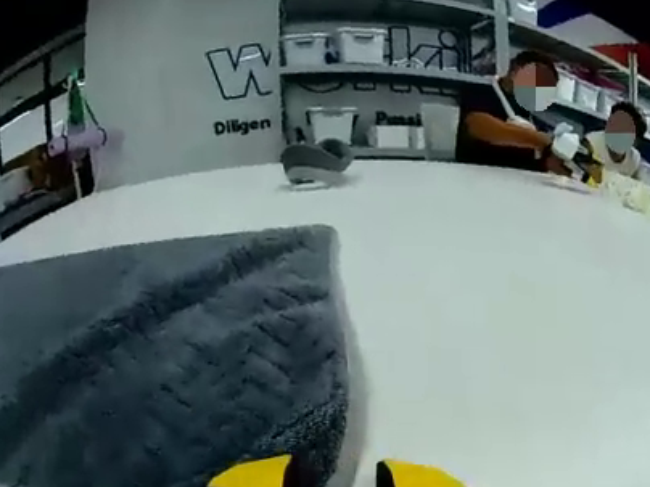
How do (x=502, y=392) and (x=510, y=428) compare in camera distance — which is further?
(x=502, y=392)

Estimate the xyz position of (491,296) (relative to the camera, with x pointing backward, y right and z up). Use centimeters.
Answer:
(-22.9, 12.3, -3.6)

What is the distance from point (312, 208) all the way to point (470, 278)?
27.6 centimetres

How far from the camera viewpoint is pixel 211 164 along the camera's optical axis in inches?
104.11

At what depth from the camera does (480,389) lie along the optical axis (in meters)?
0.142

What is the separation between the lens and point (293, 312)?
20.2 cm

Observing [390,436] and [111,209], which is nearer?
[390,436]

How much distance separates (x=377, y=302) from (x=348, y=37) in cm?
202.5

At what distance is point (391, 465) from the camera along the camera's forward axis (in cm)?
8.7

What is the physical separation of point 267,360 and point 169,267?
6.50 inches

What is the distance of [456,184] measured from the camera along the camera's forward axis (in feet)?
2.262

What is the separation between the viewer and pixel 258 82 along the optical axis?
2.450 meters

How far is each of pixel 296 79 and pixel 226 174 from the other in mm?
1857

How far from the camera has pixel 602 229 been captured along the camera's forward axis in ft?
1.371

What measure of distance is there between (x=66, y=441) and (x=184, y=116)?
279.6 cm

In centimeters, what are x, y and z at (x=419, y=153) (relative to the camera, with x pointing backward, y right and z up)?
(-209.7, 59.7, 59.8)

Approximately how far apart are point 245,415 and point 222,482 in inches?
2.09

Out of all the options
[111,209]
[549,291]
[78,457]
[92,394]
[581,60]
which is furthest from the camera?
[581,60]

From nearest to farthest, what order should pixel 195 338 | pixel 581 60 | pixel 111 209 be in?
pixel 195 338 → pixel 111 209 → pixel 581 60

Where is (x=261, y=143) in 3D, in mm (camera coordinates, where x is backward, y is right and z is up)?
(-2642, -510, 817)

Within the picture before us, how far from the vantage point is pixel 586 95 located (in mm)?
2009

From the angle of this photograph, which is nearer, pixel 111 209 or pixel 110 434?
pixel 110 434

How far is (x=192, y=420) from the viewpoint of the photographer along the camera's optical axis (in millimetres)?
124
